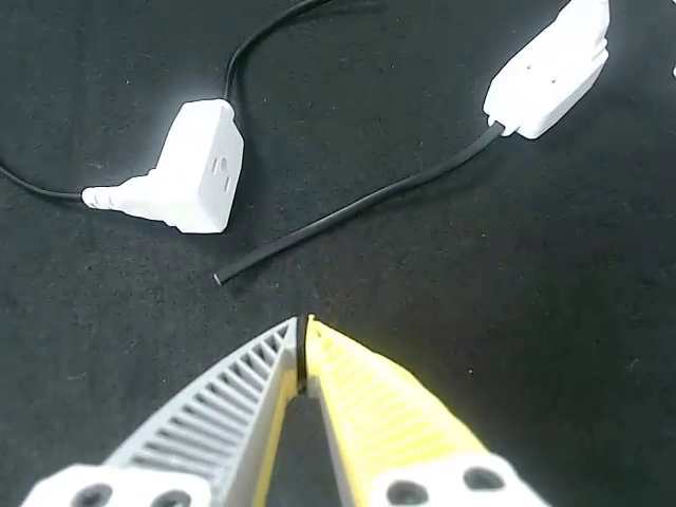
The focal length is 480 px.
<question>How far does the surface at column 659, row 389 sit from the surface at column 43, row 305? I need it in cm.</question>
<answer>22.4 cm.</answer>
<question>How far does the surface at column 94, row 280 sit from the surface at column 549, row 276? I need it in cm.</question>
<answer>17.5 cm.</answer>
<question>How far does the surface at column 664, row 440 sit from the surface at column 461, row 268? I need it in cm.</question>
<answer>8.5 cm.</answer>
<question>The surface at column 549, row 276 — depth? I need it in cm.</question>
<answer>18.0 cm.</answer>
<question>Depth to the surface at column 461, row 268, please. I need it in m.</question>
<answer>0.183 m.</answer>
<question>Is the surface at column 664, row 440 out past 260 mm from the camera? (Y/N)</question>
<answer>N.</answer>
